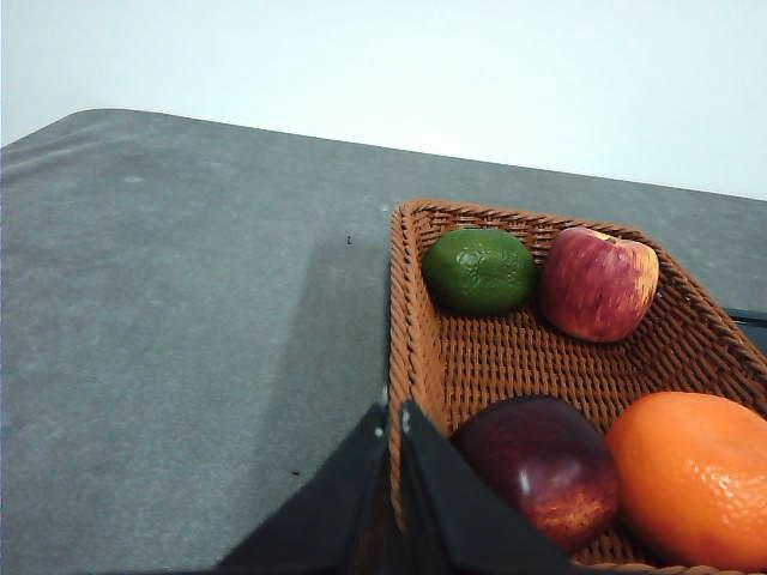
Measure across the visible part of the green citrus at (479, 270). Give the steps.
Actual span: about 5.8 cm
Opposite edges: (479, 229), (479, 315)
Span in pixels = 315 - 229 = 86 px
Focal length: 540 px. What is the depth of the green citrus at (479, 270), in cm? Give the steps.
Depth = focal length * actual span / span in pixels = 540 * 5.8 / 86 = 36.4 cm
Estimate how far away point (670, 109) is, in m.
0.703
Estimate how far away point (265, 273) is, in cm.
40.7
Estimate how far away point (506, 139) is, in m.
0.722
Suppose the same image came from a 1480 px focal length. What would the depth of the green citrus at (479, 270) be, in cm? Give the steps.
Depth = focal length * actual span / span in pixels = 1480 * 5.8 / 86 = 99.8 cm
